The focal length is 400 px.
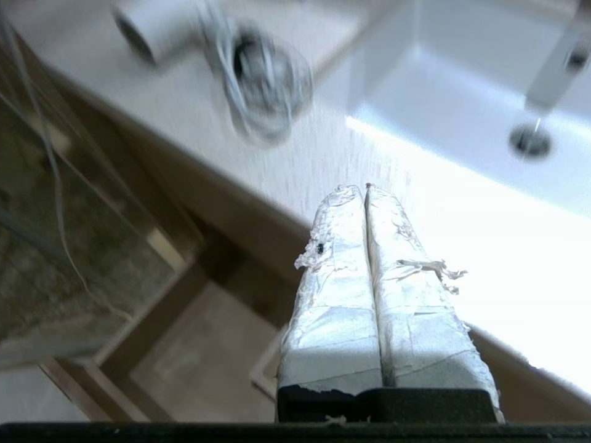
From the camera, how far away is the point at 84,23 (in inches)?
22.02

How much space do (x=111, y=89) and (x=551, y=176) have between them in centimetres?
59.7

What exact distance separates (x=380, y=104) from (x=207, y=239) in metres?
0.470

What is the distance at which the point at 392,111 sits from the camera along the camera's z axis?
618 millimetres

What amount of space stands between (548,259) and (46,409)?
1.251m

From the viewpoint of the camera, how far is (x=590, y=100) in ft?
1.744

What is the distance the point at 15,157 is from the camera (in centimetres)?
62.0

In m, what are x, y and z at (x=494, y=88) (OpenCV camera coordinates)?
(0.315, -0.210, 0.610)

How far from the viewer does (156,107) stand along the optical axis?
1.585ft

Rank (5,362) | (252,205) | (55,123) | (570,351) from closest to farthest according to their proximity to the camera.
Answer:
(570,351)
(252,205)
(55,123)
(5,362)

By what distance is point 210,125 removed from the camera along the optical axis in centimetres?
45.8

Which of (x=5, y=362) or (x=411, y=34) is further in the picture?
(x=5, y=362)

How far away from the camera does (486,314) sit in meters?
0.316

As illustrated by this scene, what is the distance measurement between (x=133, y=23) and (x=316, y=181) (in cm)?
28.1

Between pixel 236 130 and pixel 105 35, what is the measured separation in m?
0.274

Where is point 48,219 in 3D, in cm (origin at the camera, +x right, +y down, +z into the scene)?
(-41.5, -0.3, 71.2)

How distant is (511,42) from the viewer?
54.7 cm

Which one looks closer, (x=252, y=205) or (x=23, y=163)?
(x=252, y=205)

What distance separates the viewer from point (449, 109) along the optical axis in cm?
61.7

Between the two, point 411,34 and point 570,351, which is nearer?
point 570,351

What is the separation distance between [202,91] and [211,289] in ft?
1.847

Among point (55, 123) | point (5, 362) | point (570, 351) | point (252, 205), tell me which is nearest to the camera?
point (570, 351)

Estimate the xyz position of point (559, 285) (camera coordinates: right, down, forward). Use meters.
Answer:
(0.222, 0.054, 0.320)
